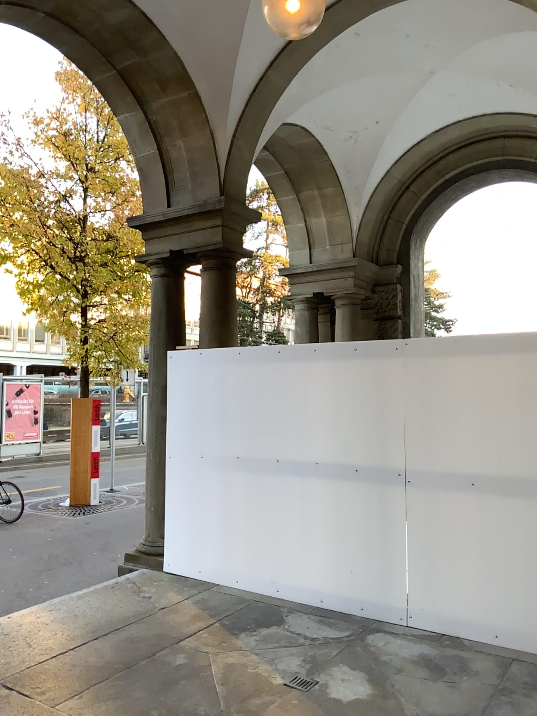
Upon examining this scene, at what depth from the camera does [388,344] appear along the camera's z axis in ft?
15.1

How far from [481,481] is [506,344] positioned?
96cm

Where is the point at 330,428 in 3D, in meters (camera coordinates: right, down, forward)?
(0.51, 0.63, 4.79)

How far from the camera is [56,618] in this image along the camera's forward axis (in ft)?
14.5

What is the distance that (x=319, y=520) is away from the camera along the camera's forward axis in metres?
4.77

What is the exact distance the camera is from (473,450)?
4.16 metres

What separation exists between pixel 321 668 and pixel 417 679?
21.9 inches

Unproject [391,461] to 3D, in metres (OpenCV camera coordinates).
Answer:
(0.94, 0.84, 4.48)

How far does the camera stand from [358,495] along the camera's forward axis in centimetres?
461

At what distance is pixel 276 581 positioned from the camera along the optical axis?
4887mm

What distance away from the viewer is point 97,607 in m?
4.63

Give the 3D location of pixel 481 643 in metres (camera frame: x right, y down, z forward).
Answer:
(1.42, 1.95, 3.95)

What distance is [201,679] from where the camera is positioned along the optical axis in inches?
135

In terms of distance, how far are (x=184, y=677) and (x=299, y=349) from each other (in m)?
2.54

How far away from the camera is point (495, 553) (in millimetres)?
4012
